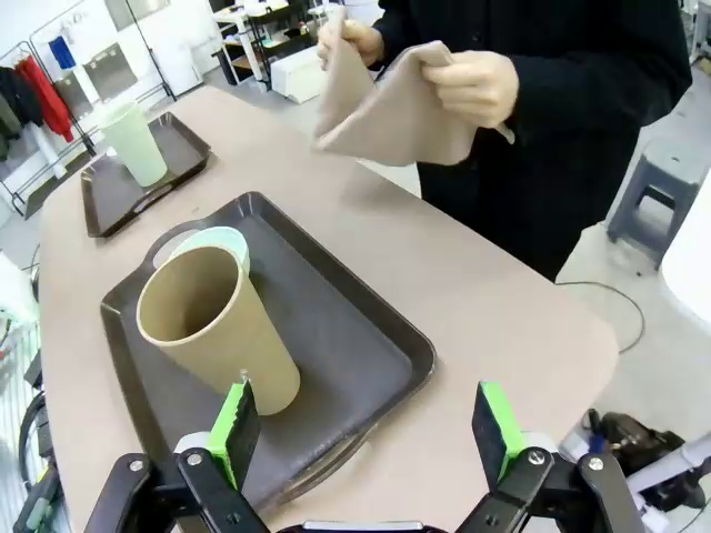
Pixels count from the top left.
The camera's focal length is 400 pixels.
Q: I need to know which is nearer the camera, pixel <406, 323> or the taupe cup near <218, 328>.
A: The taupe cup near <218, 328>
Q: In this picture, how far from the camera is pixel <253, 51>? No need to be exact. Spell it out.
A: Two hundred seventy-five centimetres
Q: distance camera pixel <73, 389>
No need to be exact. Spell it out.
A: Forty-four centimetres
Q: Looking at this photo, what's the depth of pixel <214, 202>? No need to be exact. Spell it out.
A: Sixty-two centimetres
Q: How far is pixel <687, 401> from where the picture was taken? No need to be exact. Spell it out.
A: One hundred one centimetres
